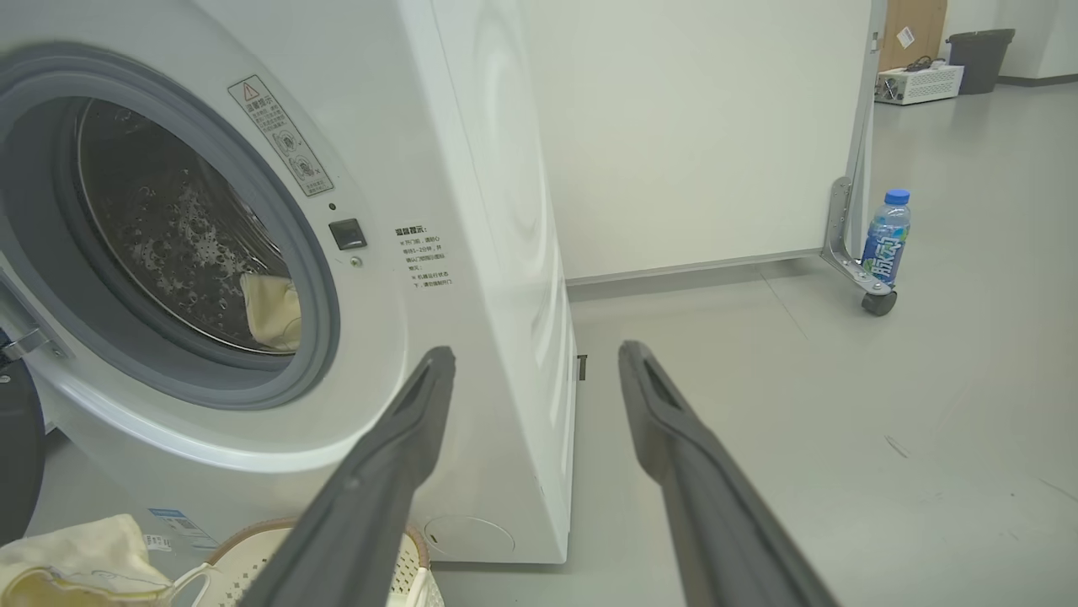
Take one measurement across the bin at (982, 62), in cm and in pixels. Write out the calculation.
Actual size ≈ 26.8 cm
Edges: (979, 31), (986, 93)
Apparent size = √((986 − 979)² + (93 − 31)²) = 62 px
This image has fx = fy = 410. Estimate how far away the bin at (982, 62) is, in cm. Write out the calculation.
Depth = focal length × actual size / apparent size = 410 × 26.8 / 62 = 177.2 cm
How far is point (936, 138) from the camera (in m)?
1.52
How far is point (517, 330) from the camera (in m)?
0.39
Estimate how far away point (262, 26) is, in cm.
22.7
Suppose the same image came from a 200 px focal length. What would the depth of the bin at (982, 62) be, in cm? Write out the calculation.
Depth = focal length × actual size / apparent size = 200 × 26.8 / 62 = 86.5 cm
